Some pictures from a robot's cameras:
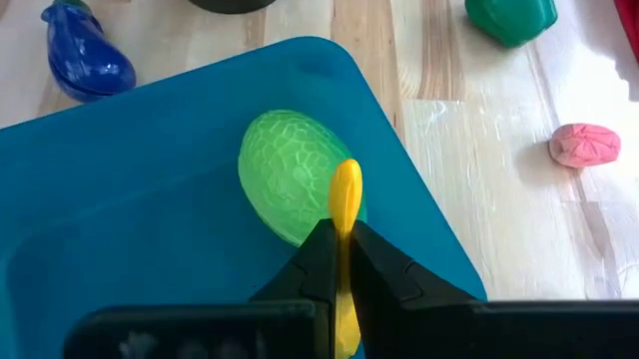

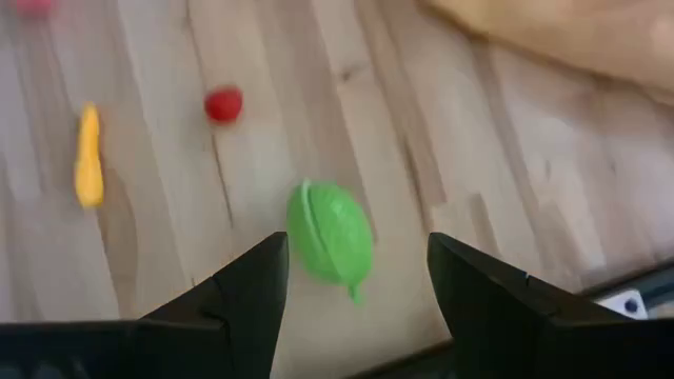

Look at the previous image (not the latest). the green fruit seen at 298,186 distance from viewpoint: 0.128 meters.
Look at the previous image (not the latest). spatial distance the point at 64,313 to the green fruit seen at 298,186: 0.125 meters.
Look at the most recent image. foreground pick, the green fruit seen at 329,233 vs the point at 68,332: The point at 68,332.
